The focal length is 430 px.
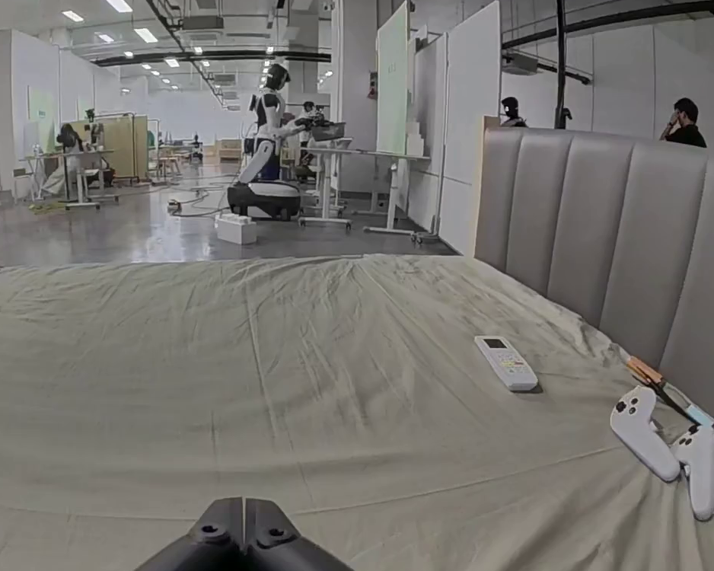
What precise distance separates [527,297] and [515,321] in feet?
0.434

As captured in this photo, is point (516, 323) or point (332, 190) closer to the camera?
point (516, 323)

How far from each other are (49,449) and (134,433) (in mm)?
87

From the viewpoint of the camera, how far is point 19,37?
4.684 meters

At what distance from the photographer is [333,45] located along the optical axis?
546.7 cm

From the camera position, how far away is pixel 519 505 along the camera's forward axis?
34.0 cm

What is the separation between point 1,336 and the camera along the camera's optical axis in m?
0.497

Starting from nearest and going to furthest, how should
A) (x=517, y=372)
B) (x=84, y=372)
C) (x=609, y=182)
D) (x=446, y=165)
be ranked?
(x=84, y=372) < (x=517, y=372) < (x=609, y=182) < (x=446, y=165)

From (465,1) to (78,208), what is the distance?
268.52 inches

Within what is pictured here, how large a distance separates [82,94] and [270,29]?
11.223 ft

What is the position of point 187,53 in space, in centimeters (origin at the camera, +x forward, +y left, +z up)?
(613.1, 256.2, 391.0)

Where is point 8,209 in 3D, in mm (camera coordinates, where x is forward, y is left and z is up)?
(4596, 4740, 1188)

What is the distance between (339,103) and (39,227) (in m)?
4.028

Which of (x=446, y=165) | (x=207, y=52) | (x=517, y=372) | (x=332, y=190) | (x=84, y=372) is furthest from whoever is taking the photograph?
(x=207, y=52)

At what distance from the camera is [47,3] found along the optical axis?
16.705ft

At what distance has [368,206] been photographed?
5176 mm

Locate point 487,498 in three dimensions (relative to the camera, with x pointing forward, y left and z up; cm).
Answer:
(34.7, -12.4, -18.2)

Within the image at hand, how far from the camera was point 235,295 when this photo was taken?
76.2 cm

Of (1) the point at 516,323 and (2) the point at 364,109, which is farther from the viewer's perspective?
(2) the point at 364,109

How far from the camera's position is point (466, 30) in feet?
9.071

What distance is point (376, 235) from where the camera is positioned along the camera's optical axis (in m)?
3.849

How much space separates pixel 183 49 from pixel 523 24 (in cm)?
657.4

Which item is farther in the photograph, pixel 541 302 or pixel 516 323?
pixel 541 302
